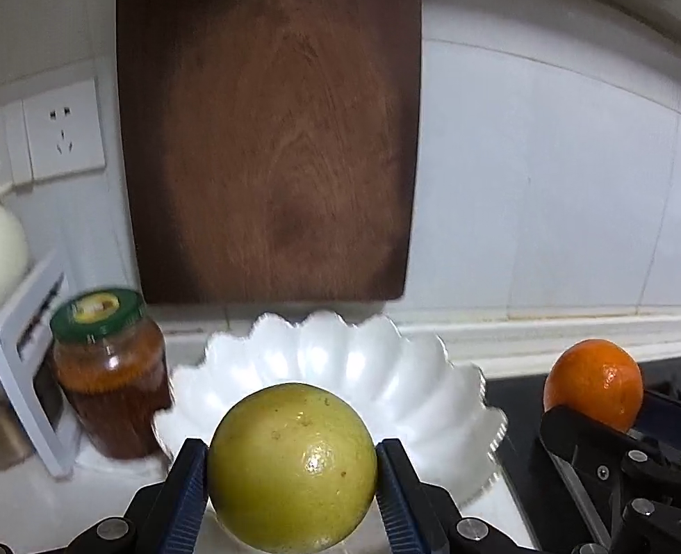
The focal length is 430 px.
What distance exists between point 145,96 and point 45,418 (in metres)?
0.286

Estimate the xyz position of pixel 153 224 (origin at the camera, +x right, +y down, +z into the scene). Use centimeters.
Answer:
(-17.1, -5.3, 36.9)

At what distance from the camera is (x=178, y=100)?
1.079 ft

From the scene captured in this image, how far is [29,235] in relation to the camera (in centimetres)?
37.4

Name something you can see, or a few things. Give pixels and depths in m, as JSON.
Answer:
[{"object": "wooden cutting board", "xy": [268, 103], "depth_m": 0.343}, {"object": "green lid", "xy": [97, 316], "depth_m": 0.290}, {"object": "white rack", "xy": [28, 395], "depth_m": 0.252}, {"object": "yellow-green citrus fruit", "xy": [292, 468], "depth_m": 0.088}, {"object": "white scalloped bowl", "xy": [441, 388], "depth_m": 0.393}]

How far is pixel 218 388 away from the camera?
37.7 cm

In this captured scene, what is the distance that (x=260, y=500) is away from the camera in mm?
86

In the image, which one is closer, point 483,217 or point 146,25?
point 146,25

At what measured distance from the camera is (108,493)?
11.55 inches

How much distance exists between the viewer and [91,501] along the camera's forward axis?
282mm

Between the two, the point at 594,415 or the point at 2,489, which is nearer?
the point at 594,415

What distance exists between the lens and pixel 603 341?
0.149m

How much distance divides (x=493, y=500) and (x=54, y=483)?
1.304 feet

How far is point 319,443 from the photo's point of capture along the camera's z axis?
93 millimetres

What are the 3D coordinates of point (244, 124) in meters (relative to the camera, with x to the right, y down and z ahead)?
(-0.079, -0.134, 0.347)

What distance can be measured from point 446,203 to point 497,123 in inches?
4.08

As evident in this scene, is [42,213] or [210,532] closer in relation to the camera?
[210,532]

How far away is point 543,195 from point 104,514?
1.780ft
